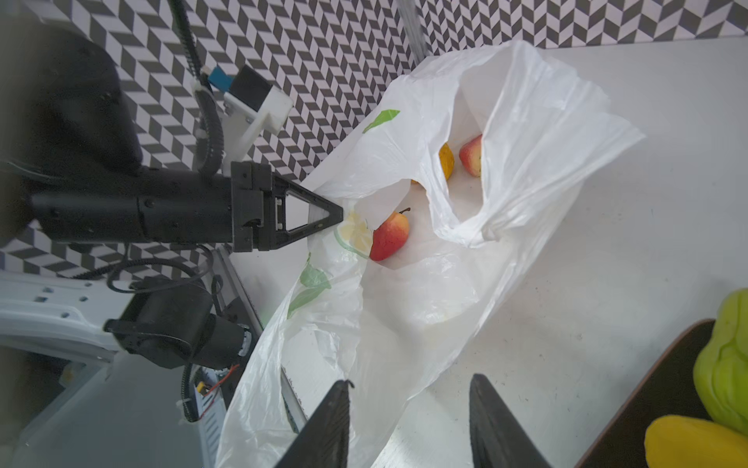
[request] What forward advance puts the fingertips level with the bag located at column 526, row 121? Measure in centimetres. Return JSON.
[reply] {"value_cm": 10.8}
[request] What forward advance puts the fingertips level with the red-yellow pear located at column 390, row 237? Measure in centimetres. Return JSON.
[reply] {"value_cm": 26.7}
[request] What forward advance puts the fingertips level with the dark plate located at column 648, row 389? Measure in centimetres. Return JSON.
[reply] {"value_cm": 6.7}
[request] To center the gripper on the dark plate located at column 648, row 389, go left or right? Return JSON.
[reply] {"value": "right"}
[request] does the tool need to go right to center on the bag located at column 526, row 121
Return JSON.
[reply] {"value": true}
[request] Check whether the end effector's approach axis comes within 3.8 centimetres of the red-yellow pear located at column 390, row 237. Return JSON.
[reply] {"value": false}
